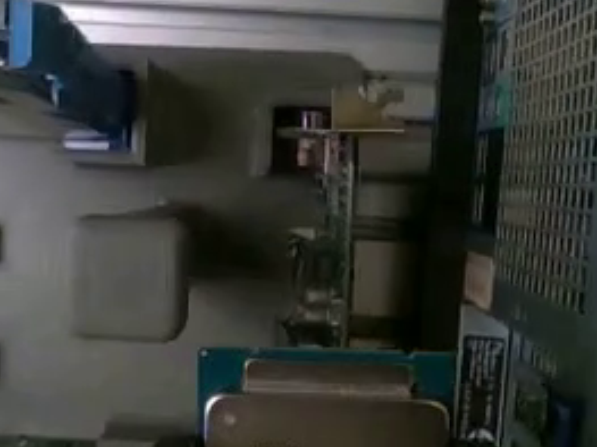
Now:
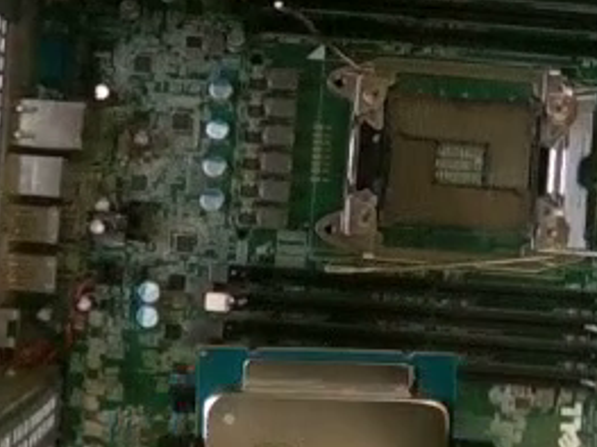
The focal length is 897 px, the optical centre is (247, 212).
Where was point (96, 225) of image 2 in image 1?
hidden
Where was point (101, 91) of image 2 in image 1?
hidden
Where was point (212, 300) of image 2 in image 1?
out of view
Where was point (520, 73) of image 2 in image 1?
out of view
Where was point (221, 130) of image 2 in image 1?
out of view
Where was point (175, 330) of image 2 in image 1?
out of view
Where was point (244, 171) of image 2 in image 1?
out of view
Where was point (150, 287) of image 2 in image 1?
out of view
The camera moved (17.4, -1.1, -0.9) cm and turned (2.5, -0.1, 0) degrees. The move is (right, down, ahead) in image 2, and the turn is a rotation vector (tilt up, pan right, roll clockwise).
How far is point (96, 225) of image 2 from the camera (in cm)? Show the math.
Same point in image 1: hidden, so can't triangulate
Depth by eye ≈ 33.2 cm
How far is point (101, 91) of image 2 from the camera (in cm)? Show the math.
Same point in image 1: hidden, so can't triangulate
Depth by eye ≈ 33.3 cm
